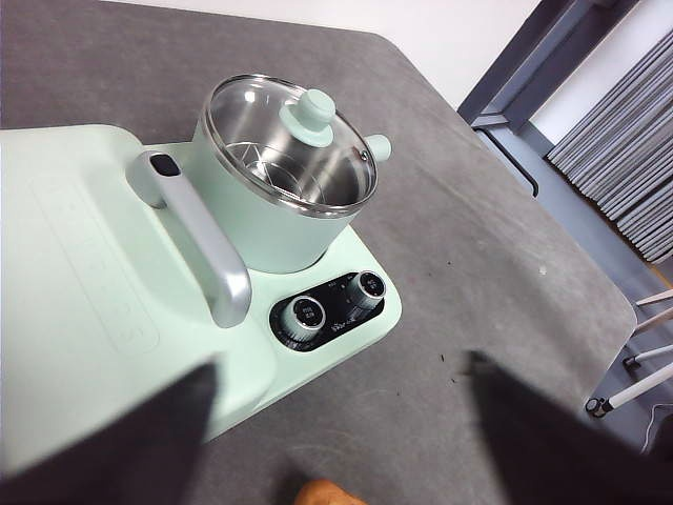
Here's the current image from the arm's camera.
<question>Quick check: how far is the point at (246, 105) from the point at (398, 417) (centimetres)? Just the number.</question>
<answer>32.0</answer>
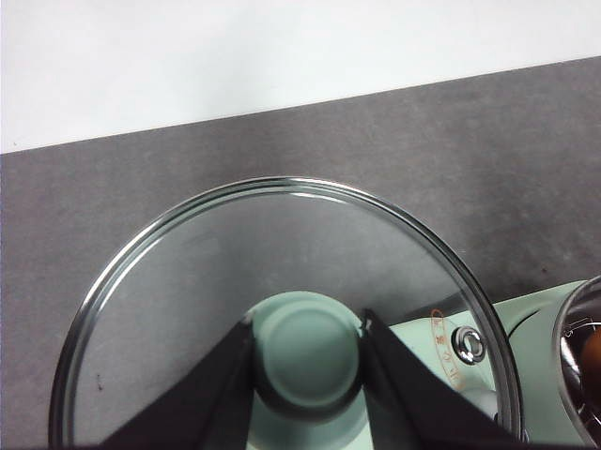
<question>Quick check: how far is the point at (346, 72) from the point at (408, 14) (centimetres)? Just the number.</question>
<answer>9.4</answer>
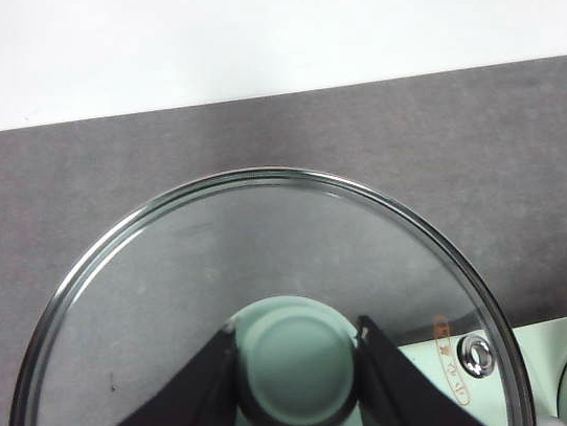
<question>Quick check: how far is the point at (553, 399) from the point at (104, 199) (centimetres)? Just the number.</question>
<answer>42.3</answer>
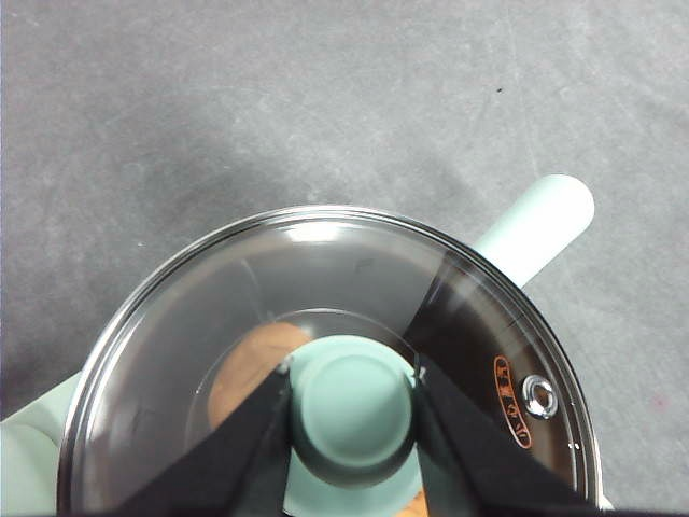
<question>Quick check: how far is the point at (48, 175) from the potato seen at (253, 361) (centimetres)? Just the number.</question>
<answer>24.6</answer>
